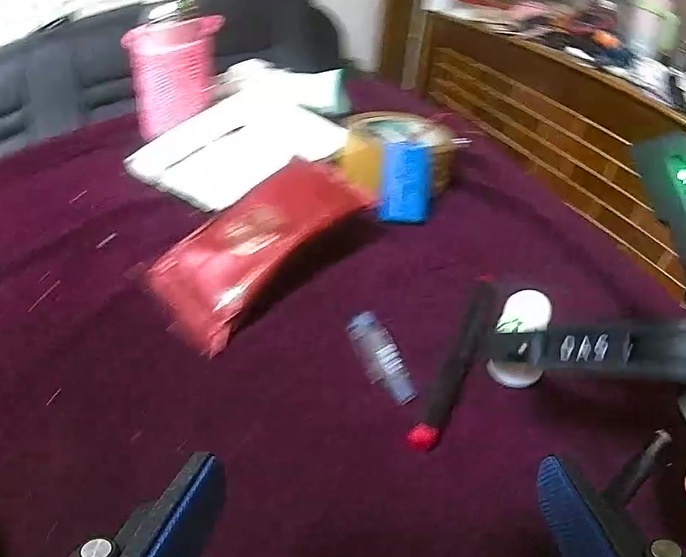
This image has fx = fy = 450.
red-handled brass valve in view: No.
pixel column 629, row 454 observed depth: 216 mm.
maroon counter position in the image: column 12, row 356
